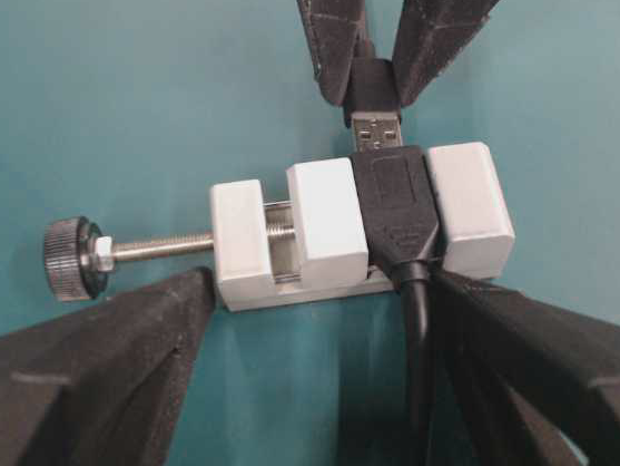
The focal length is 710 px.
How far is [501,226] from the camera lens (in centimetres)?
15.5

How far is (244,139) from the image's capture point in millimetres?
192

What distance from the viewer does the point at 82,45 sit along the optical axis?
20.9 cm

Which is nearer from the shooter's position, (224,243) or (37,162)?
(224,243)

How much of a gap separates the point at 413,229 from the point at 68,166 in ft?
0.31

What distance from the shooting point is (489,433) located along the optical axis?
130mm

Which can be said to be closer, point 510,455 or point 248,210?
point 510,455

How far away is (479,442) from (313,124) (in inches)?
3.77

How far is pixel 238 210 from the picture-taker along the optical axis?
0.16 m

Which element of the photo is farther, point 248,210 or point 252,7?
point 252,7

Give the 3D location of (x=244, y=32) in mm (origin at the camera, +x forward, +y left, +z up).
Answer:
(209, 19, 59)

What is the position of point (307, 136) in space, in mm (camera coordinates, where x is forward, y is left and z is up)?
(192, 1, 26)

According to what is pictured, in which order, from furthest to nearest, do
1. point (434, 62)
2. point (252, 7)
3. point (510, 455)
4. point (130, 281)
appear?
1. point (252, 7)
2. point (130, 281)
3. point (434, 62)
4. point (510, 455)

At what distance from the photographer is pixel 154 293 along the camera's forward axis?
126mm

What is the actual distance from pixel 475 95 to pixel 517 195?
0.108ft

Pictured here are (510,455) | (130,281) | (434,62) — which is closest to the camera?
(510,455)

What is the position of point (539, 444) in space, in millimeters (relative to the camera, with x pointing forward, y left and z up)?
(114, -37, -34)

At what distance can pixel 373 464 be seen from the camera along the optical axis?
15.0cm

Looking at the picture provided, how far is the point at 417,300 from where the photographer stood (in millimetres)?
151

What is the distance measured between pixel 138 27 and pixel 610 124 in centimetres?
13.7

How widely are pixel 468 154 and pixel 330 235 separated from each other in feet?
0.12

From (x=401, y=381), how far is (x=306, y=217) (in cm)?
4.2

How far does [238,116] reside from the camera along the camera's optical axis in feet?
0.64
